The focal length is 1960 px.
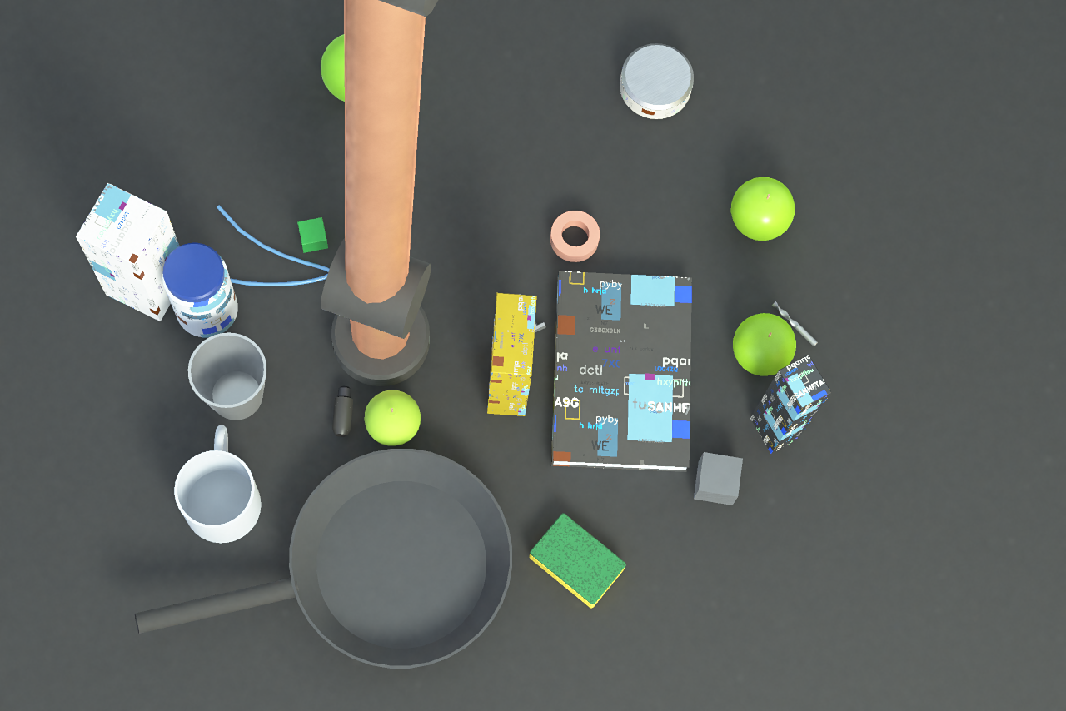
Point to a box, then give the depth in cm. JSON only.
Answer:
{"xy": [790, 404], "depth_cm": 204.4}

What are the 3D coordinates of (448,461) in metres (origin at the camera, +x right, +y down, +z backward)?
(-0.092, 0.116, -2.138)

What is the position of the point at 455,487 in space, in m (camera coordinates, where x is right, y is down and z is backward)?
(-0.085, 0.145, -2.157)

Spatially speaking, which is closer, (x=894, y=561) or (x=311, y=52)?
(x=894, y=561)

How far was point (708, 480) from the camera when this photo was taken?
2146 millimetres

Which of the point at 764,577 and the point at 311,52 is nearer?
the point at 764,577

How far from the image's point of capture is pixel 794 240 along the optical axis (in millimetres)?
2278

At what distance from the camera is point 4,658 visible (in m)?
2.099

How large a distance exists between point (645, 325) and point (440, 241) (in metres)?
0.258

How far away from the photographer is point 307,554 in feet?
6.977

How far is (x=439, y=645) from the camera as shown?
210.8cm

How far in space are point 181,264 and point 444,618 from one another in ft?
1.560

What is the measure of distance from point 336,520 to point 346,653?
0.158 meters

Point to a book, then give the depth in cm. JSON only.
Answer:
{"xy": [622, 371], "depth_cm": 219.8}

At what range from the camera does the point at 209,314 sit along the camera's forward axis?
6.992 ft

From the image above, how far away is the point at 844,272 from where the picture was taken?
2.269m

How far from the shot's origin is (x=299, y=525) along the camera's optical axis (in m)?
2.112

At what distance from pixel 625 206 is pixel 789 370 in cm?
35.4
